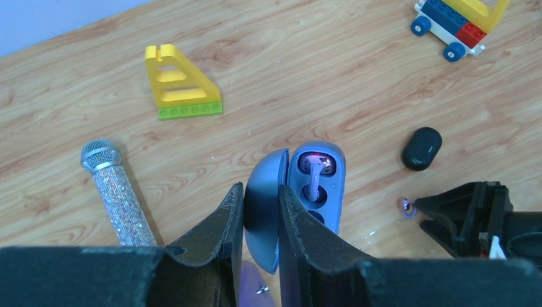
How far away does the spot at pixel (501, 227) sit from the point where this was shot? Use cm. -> The depth is 27.8 cm.
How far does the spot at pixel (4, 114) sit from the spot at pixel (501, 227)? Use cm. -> ~66.9 cm
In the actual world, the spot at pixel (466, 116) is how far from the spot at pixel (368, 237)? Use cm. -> About 23.2 cm.
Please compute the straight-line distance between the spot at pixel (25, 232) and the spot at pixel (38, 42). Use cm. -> Somewhere around 31.5 cm.
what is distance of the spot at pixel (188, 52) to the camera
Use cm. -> About 49.4 cm from the camera.
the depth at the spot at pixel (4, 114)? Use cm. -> I'd say 47.2 cm.
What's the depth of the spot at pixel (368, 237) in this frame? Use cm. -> About 40.7 cm.
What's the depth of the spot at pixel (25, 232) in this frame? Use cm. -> 42.0 cm.
